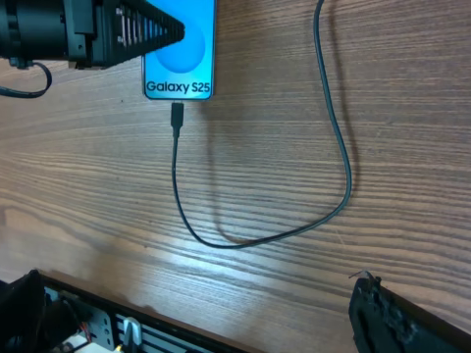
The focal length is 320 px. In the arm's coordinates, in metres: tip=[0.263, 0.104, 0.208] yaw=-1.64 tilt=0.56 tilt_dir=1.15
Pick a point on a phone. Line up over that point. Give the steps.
Phone: pixel (178, 67)
Where the gripper would land: (326, 164)
Offset right in the image ≈ -0.138 m
Offset up in the image ≈ 0.084 m
Image right, in the arm's axes = (cos(yaw), sin(yaw)) = (cos(-1.64), sin(-1.64)) = (-0.069, -0.998)
Image up, in the arm's axes = (-sin(yaw), cos(yaw)) = (0.998, -0.069)
Move = offset right · image right + offset up · image up = -0.138 · (-0.069, -0.998) + 0.084 · (0.998, -0.069) = (0.093, 0.132) m
Target = tip + move = (0.263, 0.104) + (0.093, 0.132) = (0.356, 0.236) m
Distance to move = √(0.093² + 0.132²) = 0.161 m
Lined up to begin with (within 0.02 m)? 0.161 ≥ 0.02, so no
